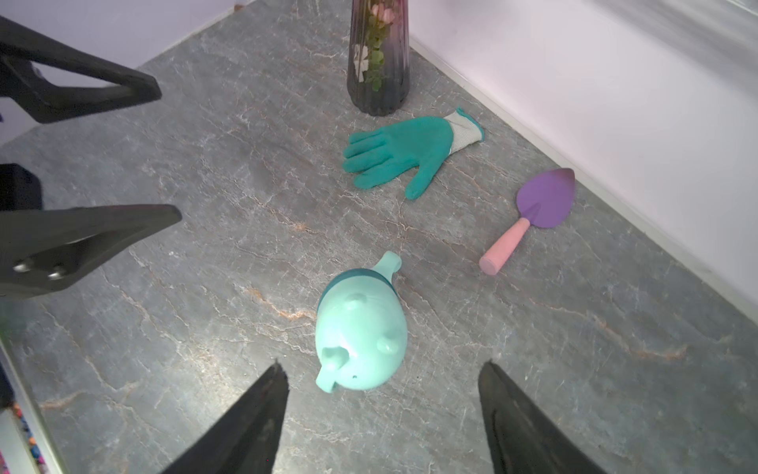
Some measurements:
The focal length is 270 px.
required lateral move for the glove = Right
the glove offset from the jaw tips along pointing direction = 0.365 m
